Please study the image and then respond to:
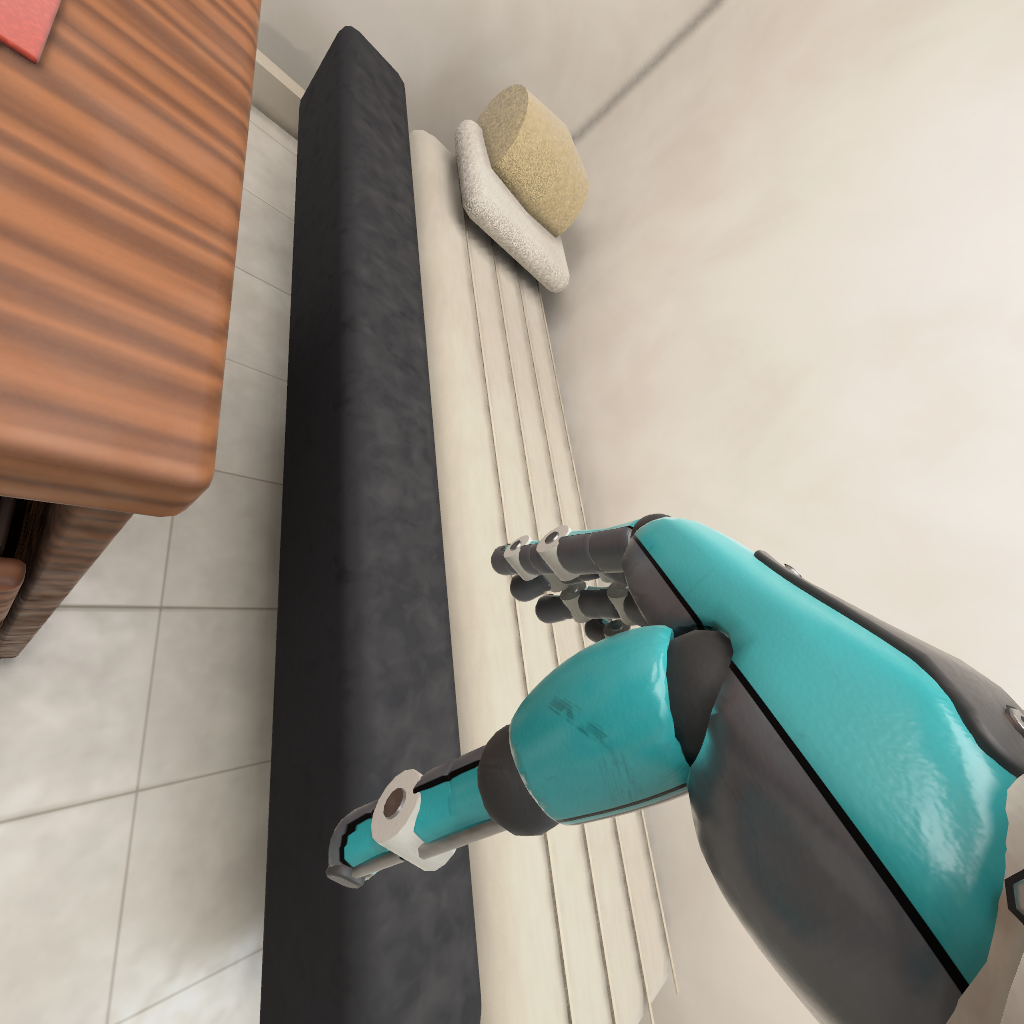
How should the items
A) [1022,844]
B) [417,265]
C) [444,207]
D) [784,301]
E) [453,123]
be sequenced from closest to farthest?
[1022,844]
[417,265]
[784,301]
[444,207]
[453,123]

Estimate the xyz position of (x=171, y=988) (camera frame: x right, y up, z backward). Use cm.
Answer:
(-53.0, -74.1, -69.4)

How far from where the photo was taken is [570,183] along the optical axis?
4.520ft

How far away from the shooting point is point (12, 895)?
2.006 feet

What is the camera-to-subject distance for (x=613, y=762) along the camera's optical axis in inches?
2.09

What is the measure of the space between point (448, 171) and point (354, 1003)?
71.19 inches

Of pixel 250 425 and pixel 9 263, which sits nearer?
pixel 9 263

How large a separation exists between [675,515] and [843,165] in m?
0.967

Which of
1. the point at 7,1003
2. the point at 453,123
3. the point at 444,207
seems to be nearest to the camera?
the point at 7,1003

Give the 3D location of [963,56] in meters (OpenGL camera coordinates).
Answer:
(1.013, 1.022, -1.001)

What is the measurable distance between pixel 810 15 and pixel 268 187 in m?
1.625

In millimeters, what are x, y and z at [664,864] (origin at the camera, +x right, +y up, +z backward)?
(380, -879, -1113)

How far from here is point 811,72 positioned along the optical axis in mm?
1215

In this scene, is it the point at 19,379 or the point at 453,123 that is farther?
the point at 453,123

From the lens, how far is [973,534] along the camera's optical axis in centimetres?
86.1

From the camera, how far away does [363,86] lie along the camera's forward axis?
1076mm

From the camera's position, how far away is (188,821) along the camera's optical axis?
770 mm

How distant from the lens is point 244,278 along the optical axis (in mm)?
1191

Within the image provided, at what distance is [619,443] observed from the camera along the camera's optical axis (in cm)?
140.5

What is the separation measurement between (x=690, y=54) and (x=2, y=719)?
2.413 m

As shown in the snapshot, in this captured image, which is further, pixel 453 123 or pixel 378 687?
pixel 453 123

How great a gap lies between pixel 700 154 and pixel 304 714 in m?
1.832

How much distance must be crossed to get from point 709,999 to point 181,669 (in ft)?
4.404
